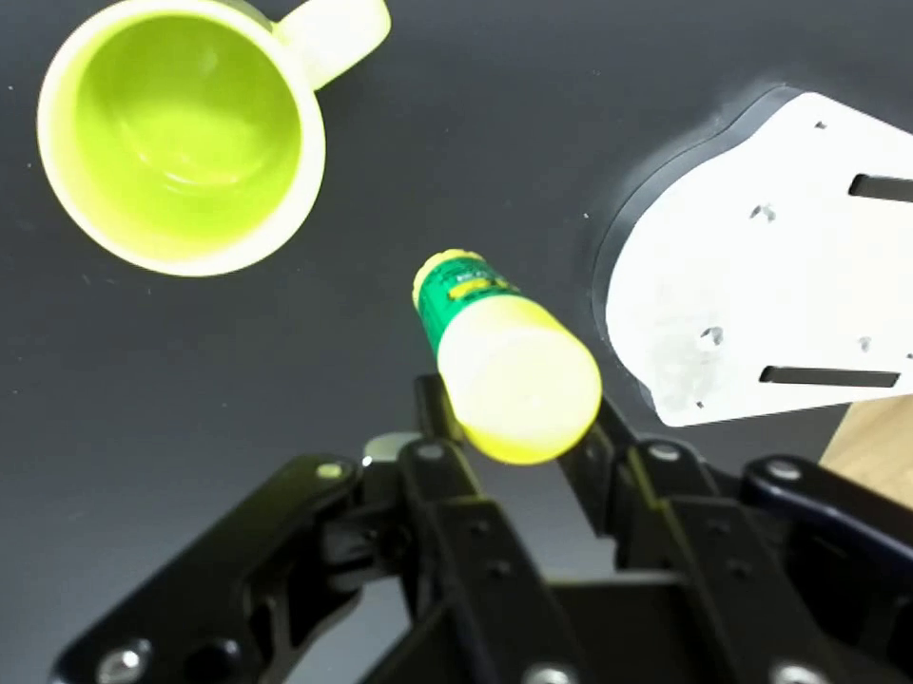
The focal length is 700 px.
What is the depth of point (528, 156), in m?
0.341
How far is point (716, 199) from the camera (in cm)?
34.8
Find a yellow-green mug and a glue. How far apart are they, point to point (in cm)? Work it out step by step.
Yellow-green mug: at (181, 142), depth ≈ 30.4 cm
Glue: at (519, 374), depth ≈ 14.5 cm
Gap across the image ≈ 15.0 cm
Depth gap = 30.4 - 14.5 = 15.9 cm
Distance = √(gap across the image² + depth gap²) = √(15.0² + 15.9²) = 21.9 cm
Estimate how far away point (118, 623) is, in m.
0.085
